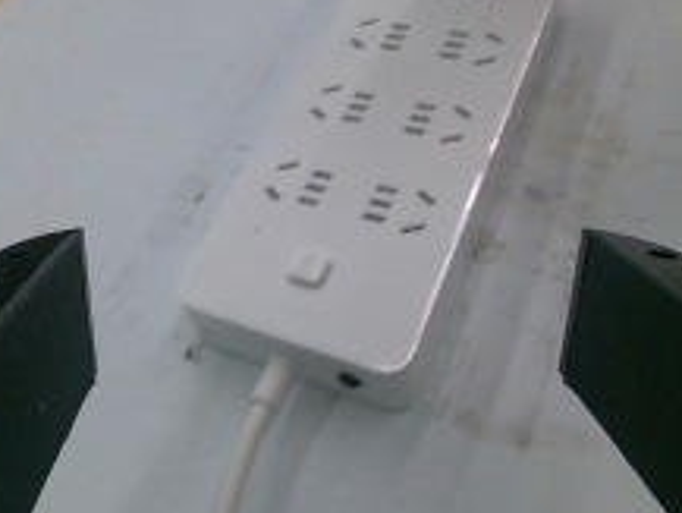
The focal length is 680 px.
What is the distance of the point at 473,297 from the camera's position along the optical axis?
0.822 feet

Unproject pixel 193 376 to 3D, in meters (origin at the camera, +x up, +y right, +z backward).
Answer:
(-0.044, -0.055, -0.246)

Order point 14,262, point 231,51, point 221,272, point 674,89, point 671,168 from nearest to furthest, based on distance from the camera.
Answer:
point 14,262 → point 221,272 → point 671,168 → point 674,89 → point 231,51

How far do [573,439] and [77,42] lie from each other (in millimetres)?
322

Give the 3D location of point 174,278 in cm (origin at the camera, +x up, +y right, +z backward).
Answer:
(-0.9, -6.8, -27.2)

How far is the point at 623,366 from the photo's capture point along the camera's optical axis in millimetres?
99

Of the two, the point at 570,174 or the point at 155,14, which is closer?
the point at 570,174

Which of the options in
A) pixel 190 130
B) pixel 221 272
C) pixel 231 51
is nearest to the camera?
pixel 221 272

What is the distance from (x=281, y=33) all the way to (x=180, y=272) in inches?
5.76

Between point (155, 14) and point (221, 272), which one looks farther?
point (155, 14)

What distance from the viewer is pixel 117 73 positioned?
0.350 metres

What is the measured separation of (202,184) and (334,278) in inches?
3.96

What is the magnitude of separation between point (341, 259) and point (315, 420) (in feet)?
0.181

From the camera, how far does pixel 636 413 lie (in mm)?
96

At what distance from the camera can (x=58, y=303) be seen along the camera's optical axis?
90 mm

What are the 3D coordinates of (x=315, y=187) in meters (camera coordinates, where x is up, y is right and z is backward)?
(0.025, -0.010, -0.250)

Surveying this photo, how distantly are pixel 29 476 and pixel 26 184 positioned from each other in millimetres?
266

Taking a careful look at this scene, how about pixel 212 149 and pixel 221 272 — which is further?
pixel 212 149

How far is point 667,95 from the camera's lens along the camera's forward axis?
290 mm

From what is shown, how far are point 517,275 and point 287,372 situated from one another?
9.1 centimetres

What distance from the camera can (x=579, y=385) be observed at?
0.378 ft

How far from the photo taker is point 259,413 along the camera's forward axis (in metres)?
0.220

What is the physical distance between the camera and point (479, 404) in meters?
0.228
